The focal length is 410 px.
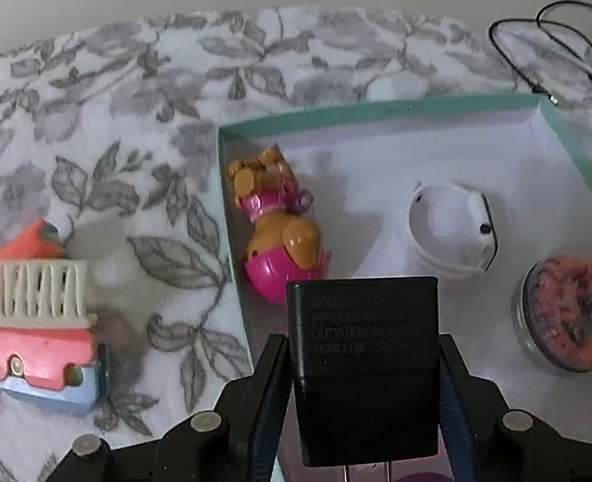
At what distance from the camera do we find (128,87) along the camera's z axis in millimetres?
283

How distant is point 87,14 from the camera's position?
1.110ft

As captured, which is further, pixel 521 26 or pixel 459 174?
pixel 521 26

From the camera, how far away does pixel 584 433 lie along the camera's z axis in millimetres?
161

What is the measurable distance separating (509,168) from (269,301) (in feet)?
0.596

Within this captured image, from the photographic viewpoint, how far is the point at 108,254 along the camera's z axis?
0.216m

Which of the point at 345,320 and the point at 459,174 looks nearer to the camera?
the point at 345,320

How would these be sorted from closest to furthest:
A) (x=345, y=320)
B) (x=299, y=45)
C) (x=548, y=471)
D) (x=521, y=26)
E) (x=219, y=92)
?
(x=548, y=471)
(x=345, y=320)
(x=219, y=92)
(x=299, y=45)
(x=521, y=26)

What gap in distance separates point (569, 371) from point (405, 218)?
128 millimetres

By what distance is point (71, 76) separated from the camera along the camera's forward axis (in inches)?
11.60

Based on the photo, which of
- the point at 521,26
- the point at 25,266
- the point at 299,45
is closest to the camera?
the point at 25,266

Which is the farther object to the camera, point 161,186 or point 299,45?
point 299,45

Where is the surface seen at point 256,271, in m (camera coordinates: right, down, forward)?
(-0.017, 0.013, 0.176)

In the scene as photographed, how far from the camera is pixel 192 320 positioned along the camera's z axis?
20.0 centimetres

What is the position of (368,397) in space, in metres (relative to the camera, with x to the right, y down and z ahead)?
(0.018, 0.041, 0.100)

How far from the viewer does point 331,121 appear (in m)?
0.236

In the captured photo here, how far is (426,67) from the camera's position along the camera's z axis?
0.976ft

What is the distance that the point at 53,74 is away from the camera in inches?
11.73

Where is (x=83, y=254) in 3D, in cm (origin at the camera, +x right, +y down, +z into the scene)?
(-12.6, 0.8, 21.6)

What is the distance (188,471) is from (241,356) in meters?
0.126

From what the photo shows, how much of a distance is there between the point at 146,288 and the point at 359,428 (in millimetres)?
147

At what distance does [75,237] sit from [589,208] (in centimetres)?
33.4

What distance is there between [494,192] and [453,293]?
0.079 m
